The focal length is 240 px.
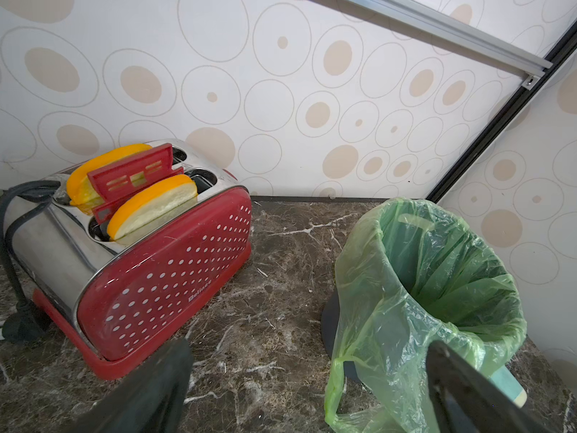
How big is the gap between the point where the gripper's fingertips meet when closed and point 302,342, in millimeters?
366

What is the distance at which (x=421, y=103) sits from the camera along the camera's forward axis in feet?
1.90

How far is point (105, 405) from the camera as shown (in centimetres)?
6.7

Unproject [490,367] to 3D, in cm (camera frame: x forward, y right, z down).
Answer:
(22.2, 19.8, 13.8)

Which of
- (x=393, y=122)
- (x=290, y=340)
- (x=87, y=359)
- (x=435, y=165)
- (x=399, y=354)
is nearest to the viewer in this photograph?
(x=399, y=354)

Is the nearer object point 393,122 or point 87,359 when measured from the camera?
point 87,359

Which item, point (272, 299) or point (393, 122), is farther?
point (393, 122)

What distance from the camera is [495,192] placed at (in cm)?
68.2

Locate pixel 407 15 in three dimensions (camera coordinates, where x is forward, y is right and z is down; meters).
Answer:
(0.402, 0.206, -0.324)

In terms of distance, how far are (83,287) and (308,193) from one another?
0.55 m

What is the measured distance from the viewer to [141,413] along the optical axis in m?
0.07

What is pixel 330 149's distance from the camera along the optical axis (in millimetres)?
620

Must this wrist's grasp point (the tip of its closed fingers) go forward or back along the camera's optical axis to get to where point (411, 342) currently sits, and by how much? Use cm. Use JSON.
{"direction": "forward", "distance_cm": 12.7}

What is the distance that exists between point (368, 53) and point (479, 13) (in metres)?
0.23

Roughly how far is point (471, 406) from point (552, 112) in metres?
0.84

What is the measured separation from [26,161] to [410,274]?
0.71 meters

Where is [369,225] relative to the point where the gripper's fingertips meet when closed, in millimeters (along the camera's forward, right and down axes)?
(199, 95, -40)

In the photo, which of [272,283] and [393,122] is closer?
[272,283]

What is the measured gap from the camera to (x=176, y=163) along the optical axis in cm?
34.7

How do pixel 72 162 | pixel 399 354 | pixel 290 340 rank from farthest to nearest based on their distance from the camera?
pixel 72 162
pixel 290 340
pixel 399 354

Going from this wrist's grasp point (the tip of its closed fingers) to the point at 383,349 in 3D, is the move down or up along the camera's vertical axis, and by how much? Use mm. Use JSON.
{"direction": "down", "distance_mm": 73}

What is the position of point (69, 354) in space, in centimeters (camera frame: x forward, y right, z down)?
(34.6, -29.2, 17.4)

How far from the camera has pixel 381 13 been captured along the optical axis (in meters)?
0.39

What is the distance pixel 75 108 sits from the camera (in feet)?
1.42

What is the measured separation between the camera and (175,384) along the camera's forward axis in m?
0.09

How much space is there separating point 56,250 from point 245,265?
28.8 centimetres

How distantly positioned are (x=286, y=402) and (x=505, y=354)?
0.954 ft
